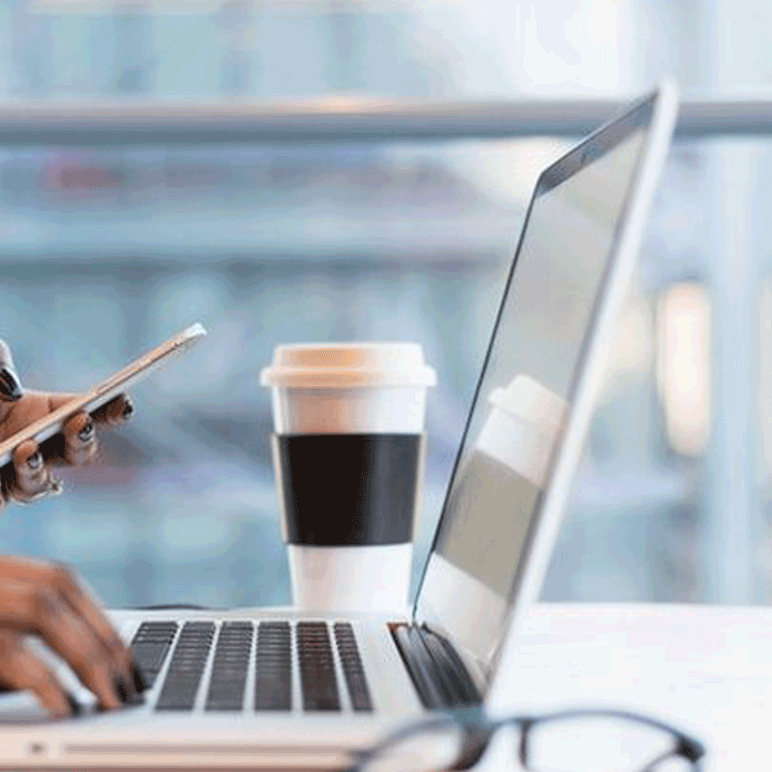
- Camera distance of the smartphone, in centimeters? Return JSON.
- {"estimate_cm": 119.5}
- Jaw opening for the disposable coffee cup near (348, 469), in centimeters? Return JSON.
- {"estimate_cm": 7.9}
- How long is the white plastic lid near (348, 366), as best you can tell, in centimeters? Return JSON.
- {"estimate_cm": 8.9}
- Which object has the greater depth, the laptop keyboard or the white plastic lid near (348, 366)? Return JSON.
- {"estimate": "white plastic lid"}
